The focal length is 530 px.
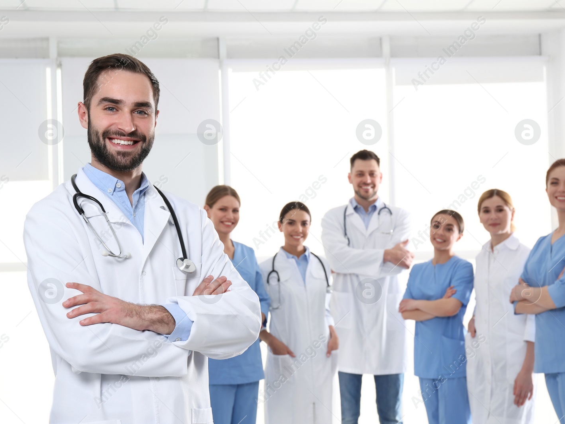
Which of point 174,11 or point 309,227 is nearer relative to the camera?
point 309,227

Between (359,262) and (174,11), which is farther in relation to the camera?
(174,11)

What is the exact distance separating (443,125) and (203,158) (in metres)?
1.93

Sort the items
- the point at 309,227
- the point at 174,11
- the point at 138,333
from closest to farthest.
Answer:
the point at 138,333 < the point at 309,227 < the point at 174,11

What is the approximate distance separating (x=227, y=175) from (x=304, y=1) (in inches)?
53.9

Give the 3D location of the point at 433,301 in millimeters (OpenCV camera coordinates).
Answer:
(776, 458, 2706)

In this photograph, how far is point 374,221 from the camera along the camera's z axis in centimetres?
308

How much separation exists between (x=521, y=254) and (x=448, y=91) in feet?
6.47

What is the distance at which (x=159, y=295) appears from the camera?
4.17ft

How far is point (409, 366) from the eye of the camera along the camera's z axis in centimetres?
311

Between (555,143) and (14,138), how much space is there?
420 centimetres

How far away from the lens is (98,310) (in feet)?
3.75

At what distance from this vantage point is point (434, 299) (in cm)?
278

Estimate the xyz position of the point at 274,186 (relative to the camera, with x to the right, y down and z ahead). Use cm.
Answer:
(-6, -20, 413)

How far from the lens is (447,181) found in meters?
4.24

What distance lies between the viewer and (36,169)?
3.93 meters

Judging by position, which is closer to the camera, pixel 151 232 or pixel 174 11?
pixel 151 232

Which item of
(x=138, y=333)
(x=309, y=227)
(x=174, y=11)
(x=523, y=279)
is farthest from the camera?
(x=174, y=11)

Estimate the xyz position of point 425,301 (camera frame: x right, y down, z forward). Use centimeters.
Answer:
(74, 46, 273)

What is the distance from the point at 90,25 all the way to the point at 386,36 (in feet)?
7.38

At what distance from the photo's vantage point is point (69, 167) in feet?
12.8

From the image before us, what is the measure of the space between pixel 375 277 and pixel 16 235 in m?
2.62

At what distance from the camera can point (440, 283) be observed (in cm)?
278
